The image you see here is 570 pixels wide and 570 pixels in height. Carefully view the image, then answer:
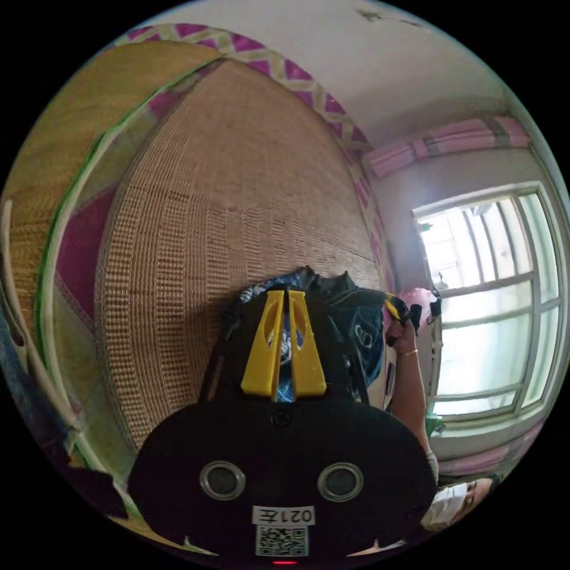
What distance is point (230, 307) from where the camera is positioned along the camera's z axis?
199 millimetres

